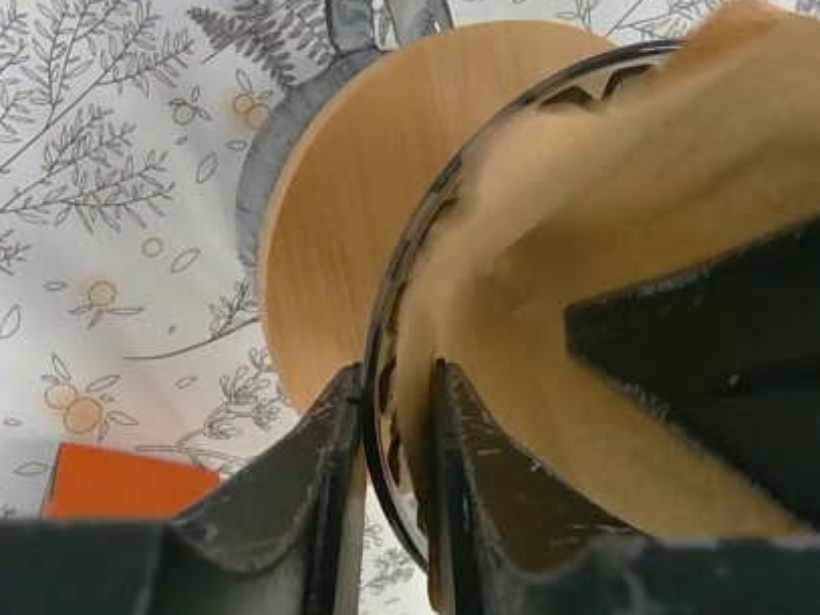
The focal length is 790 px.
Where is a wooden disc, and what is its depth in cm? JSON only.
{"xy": [377, 146], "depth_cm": 18.0}
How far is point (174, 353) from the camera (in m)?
0.272
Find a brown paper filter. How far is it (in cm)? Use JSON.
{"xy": [780, 115], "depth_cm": 13.6}
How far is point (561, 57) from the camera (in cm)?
18.5
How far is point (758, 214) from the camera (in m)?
0.155
